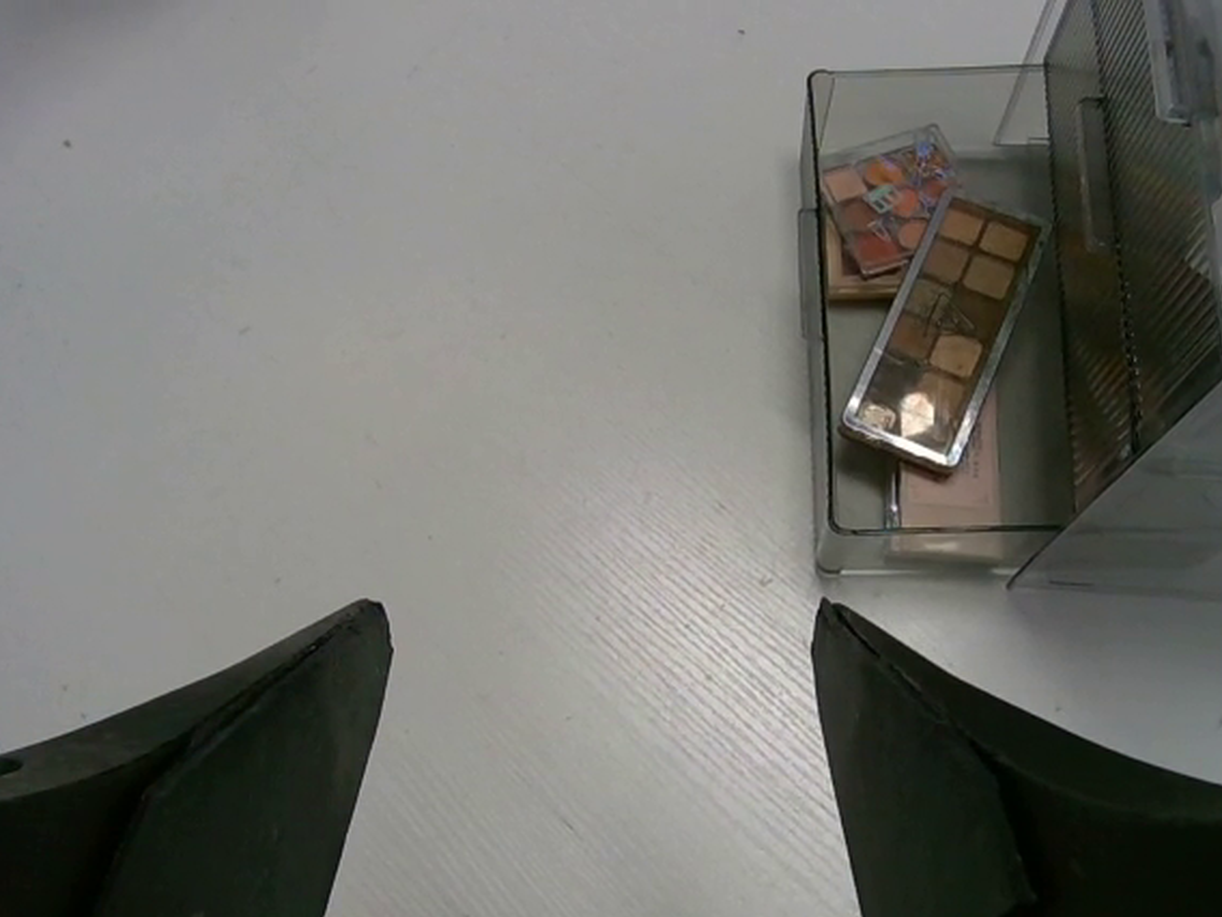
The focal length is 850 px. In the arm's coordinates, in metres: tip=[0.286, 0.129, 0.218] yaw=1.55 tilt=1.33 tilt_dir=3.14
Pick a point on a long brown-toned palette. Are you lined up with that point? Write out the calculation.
Long brown-toned palette: pixel (939, 321)
Going straight down, the gripper lands at: (655, 788)
Gap right in the image ≈ 0.125 m
Gap up in the image ≈ 0.187 m
Image right, in the arm's axes = (cos(yaw), sin(yaw)) = (cos(1.55), sin(1.55)) = (0.021, 1.000)
Image up, in the arm's axes = (-sin(yaw), cos(yaw)) = (-1.000, 0.021)
Move = gap right × image right + gap up × image up = 0.125 × (0.021, 1.000) + 0.187 × (-1.000, 0.021) = (-0.184, 0.129) m
Target = tip + move = (0.286, 0.129) + (-0.184, 0.129) = (0.102, 0.258) m
Length of the move = √((-0.184)² + 0.129²) = 0.225 m
Lined up (within 0.02 m)? 0.225 ≥ 0.02, so no
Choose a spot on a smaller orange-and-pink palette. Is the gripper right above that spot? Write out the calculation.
Smaller orange-and-pink palette: pixel (887, 199)
Going straight down, the gripper lands at: (655, 788)
Gap right in the image ≈ 0.114 m
Gap up in the image ≈ 0.266 m
Image right, in the arm's axes = (cos(yaw), sin(yaw)) = (cos(1.55), sin(1.55)) = (0.021, 1.000)
Image up, in the arm's axes = (-sin(yaw), cos(yaw)) = (-1.000, 0.021)
Move = gap right × image right + gap up × image up = 0.114 × (0.021, 1.000) + 0.266 × (-1.000, 0.021) = (-0.264, 0.120) m
Target = tip + move = (0.286, 0.129) + (-0.264, 0.120) = (0.022, 0.249) m
Length of the move = √((-0.264)² + 0.120²) = 0.290 m
Lined up (within 0.02 m)? 0.290 ≥ 0.02, so no
